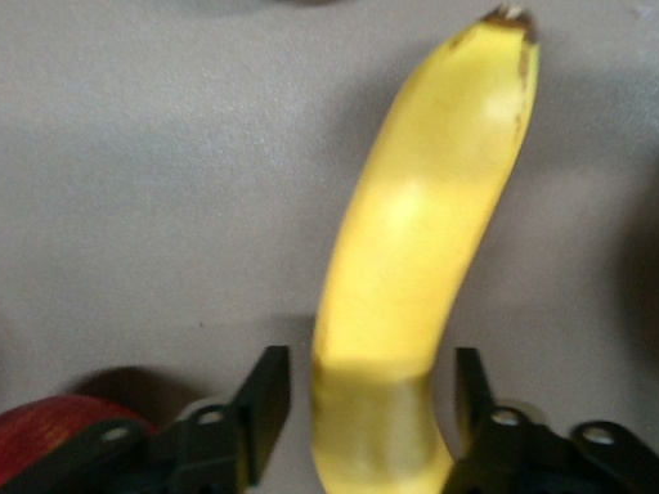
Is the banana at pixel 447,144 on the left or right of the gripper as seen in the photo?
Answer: right
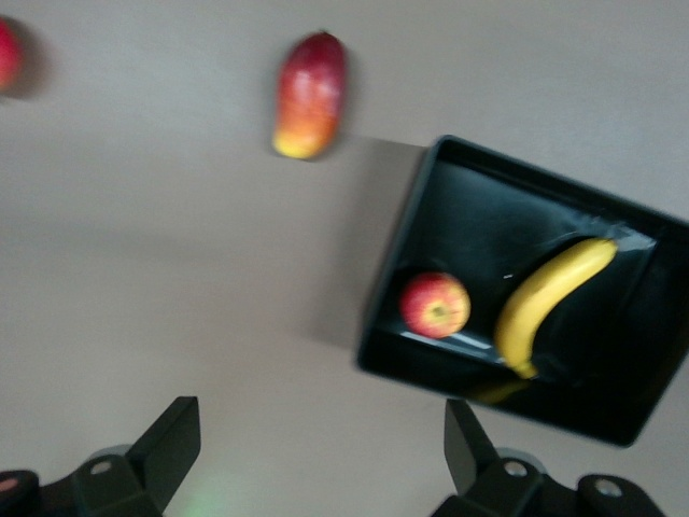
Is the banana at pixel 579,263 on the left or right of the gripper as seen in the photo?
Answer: right
